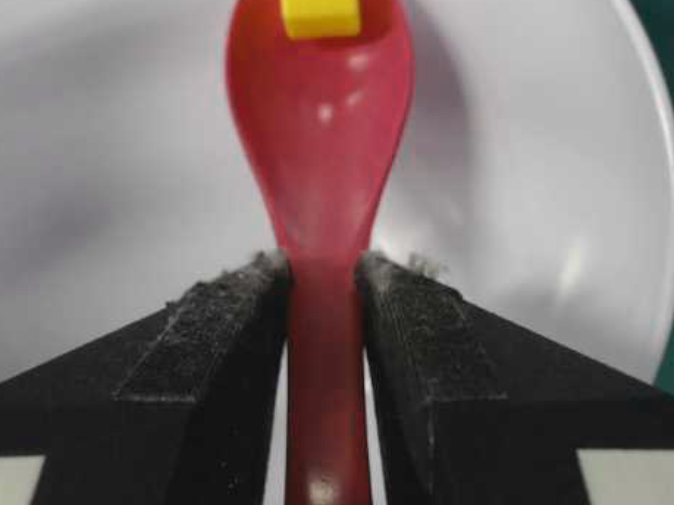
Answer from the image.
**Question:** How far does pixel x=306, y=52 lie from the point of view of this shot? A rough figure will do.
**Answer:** Estimated at 0.19m.

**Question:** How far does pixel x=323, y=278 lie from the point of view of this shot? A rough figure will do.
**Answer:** Estimated at 0.17m.

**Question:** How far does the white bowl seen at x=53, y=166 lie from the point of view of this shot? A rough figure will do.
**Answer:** Estimated at 0.21m.

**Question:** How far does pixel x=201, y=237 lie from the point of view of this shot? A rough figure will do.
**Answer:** Estimated at 0.22m.

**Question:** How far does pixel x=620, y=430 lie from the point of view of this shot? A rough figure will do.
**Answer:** Estimated at 0.09m.

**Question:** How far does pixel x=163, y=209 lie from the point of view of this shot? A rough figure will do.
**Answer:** Estimated at 0.22m.

